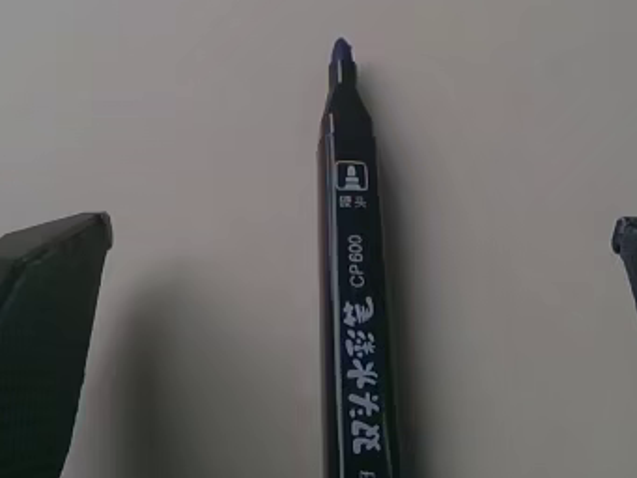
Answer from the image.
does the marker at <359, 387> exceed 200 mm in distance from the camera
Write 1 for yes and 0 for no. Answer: 0
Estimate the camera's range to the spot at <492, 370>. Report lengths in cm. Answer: It's 11.2 cm away.
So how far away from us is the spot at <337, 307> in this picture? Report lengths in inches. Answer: 4.1 in or so.
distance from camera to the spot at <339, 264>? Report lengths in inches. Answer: 4.2 in from the camera.
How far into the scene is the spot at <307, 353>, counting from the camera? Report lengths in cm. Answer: Close to 11.1 cm.
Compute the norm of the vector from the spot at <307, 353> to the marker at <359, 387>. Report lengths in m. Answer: They're about 0.013 m apart.
